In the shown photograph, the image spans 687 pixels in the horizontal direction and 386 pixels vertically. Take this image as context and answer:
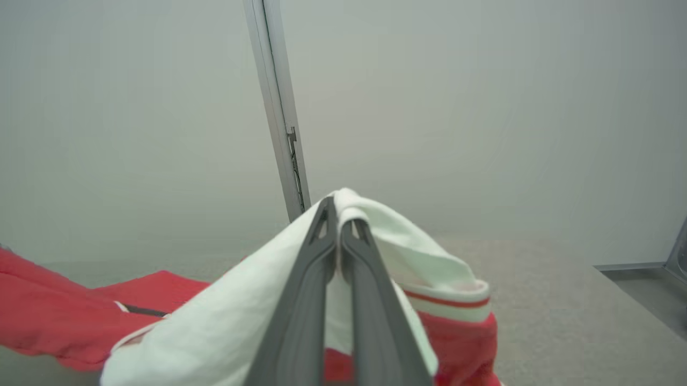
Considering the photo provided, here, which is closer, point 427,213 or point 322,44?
point 322,44

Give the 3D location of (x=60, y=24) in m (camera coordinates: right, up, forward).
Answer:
(-0.607, 0.359, 0.525)

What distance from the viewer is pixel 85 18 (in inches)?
20.48

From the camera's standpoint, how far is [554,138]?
570 mm

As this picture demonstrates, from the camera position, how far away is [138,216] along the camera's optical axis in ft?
2.353

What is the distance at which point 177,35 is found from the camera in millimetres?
530

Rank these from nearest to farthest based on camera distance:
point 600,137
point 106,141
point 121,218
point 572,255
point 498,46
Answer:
point 572,255
point 498,46
point 600,137
point 106,141
point 121,218

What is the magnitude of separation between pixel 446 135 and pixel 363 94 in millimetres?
207

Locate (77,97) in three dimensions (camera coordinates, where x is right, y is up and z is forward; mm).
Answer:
(-620, 218, 587)

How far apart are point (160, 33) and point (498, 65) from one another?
697 millimetres

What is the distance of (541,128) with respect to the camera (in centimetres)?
56.4

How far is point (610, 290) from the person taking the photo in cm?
26.2

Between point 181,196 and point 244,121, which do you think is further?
point 181,196

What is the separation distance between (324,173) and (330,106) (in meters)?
0.157

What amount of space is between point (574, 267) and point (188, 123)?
74.1 cm

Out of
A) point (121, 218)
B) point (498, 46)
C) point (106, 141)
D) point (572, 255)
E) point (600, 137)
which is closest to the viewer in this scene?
point (572, 255)

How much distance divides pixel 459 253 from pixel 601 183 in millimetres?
553

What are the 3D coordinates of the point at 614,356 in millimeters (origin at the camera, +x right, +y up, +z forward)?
(224, -137, 200)

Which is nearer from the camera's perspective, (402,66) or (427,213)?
(402,66)

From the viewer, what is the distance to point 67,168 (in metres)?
0.665

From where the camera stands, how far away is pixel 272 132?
60.7 cm

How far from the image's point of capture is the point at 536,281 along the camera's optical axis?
28.1 cm

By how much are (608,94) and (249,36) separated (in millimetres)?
755
